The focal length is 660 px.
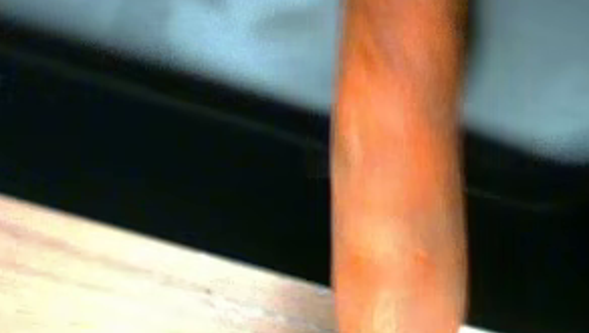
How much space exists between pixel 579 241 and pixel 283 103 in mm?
89

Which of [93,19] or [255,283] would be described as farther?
[255,283]

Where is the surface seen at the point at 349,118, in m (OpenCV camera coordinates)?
(0.011, -0.009, 0.124)

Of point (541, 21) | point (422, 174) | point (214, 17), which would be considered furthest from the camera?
point (214, 17)

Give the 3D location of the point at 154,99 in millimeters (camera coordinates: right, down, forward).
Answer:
(-38, -19, 191)

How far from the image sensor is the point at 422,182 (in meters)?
0.121

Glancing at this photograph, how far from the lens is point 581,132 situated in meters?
0.163

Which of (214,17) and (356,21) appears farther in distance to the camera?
(214,17)

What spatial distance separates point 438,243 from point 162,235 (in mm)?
70

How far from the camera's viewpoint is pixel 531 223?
0.588 feet

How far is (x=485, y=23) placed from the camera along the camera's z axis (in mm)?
152

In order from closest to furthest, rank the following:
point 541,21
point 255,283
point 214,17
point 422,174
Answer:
1. point 422,174
2. point 541,21
3. point 214,17
4. point 255,283

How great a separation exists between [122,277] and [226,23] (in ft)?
0.393

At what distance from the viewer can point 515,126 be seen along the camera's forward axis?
167 mm

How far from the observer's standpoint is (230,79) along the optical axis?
0.594ft

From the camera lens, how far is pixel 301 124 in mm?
185

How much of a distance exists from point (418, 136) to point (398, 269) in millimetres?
25

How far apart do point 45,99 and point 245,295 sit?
0.096 m

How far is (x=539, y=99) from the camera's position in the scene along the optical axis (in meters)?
0.161

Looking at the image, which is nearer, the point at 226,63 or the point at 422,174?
the point at 422,174

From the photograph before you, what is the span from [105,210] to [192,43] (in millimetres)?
48

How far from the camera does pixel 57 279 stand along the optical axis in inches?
10.27

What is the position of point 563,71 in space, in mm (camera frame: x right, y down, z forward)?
(67, -24, 154)
